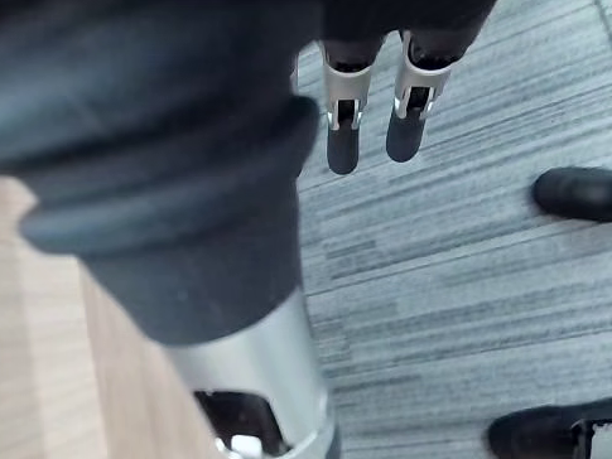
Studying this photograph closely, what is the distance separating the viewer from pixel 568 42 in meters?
0.542

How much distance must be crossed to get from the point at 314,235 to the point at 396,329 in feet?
0.656

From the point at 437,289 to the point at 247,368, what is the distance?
548 mm

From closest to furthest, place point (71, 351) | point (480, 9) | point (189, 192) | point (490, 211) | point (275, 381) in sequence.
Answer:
point (189, 192) → point (275, 381) → point (480, 9) → point (490, 211) → point (71, 351)

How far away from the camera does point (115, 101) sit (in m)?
0.039

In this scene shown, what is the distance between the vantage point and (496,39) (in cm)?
57.4

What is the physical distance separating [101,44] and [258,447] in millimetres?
71

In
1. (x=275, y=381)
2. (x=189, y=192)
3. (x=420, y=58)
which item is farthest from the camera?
(x=420, y=58)

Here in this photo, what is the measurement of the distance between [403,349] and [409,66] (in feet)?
1.674

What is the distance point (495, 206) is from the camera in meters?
0.552

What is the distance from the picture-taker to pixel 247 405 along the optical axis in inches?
2.59

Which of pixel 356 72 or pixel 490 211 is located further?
pixel 490 211

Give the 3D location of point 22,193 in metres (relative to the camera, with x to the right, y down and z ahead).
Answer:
(-0.491, -0.062, 0.655)

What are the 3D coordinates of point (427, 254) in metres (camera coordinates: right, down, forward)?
(0.180, 0.037, 0.576)

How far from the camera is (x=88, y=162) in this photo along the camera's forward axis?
41mm

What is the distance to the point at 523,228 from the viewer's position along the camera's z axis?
0.537 m

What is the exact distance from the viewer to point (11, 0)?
3.5 cm

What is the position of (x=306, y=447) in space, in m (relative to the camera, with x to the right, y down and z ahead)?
(0.000, 0.045, 0.077)

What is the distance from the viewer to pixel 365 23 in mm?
75

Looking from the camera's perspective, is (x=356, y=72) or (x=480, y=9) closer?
(x=480, y=9)

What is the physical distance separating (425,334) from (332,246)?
197mm

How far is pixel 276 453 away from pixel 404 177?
1.843ft

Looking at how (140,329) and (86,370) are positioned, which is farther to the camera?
(86,370)
